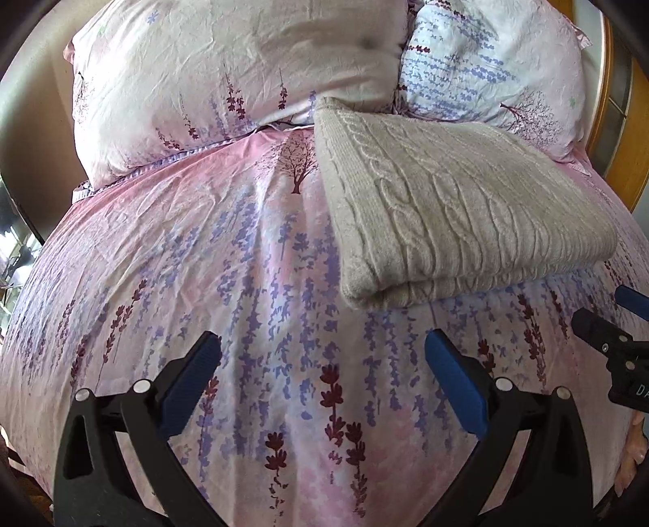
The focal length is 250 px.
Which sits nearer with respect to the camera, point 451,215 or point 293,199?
point 451,215

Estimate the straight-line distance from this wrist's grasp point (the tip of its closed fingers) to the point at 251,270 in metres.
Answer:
0.061

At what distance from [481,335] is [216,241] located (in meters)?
0.190

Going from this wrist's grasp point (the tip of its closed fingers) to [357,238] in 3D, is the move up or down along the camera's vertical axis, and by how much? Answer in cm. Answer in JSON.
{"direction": "up", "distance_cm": 4.7}

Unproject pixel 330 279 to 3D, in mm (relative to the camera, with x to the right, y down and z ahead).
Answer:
(4, 9, 145)

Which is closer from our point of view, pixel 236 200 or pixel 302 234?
pixel 302 234

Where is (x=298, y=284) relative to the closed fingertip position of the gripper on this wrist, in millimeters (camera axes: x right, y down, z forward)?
(-14, -23, 11)

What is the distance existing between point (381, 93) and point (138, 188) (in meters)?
0.341

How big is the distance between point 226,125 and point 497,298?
0.330 m

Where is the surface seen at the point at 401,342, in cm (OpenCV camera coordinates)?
(4.0, 4.0, 12.0)

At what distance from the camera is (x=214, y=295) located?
14.6 cm

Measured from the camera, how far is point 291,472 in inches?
3.20

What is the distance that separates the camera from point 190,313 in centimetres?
13.8

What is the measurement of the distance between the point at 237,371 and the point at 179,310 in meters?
0.059

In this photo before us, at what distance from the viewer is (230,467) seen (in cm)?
8.1

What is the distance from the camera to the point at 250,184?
22.5cm

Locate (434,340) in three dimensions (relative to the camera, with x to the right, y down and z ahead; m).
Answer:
(0.050, 0.034, 0.101)

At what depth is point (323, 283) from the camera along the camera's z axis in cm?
14.2

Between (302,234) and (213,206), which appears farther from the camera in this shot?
(213,206)

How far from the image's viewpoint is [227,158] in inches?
10.48

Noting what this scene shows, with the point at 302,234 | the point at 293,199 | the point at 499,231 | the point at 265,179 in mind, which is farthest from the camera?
the point at 265,179

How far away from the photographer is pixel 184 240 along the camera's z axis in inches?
7.14

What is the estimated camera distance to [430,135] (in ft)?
0.532

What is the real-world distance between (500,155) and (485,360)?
0.161m

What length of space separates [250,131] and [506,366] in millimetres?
357

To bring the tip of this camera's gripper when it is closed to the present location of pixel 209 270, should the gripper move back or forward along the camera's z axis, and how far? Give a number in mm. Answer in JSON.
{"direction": "forward", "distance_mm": 28}

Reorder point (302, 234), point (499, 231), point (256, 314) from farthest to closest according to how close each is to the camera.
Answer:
point (302, 234) → point (256, 314) → point (499, 231)
